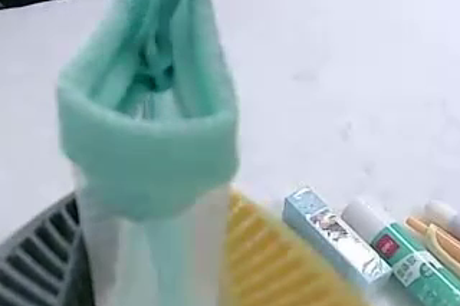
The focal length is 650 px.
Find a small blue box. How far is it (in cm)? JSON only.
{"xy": [332, 236], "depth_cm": 29.1}
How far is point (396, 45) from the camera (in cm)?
41.4
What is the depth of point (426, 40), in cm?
41.9
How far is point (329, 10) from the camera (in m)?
0.438
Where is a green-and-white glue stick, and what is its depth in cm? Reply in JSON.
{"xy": [420, 272], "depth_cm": 27.9}
